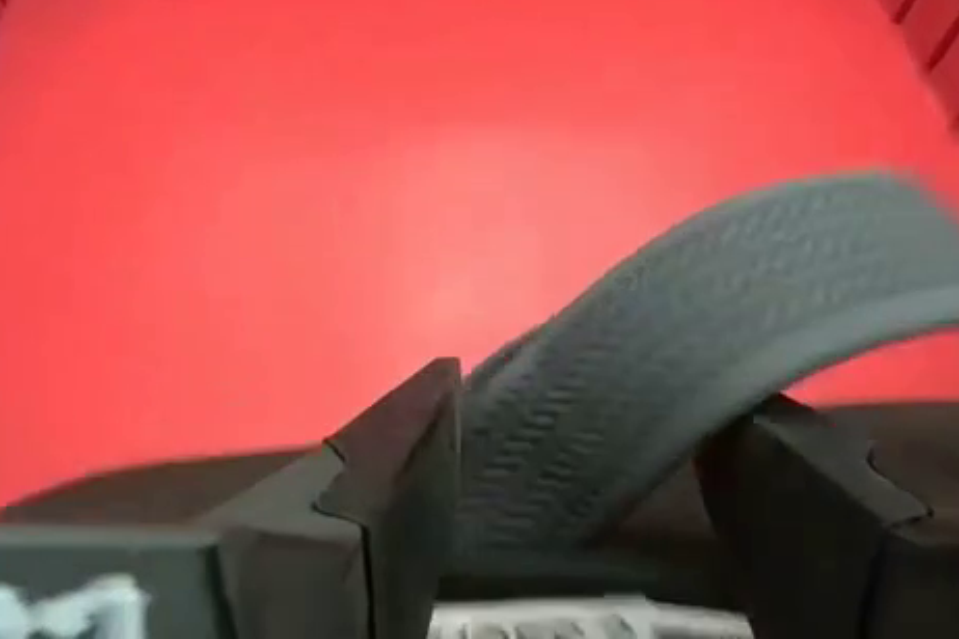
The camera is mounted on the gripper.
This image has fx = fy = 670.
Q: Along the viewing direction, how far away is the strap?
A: 8.7 cm
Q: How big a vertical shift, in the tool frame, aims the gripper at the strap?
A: 2.5 cm up
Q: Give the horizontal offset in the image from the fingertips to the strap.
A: 3.0 cm to the right
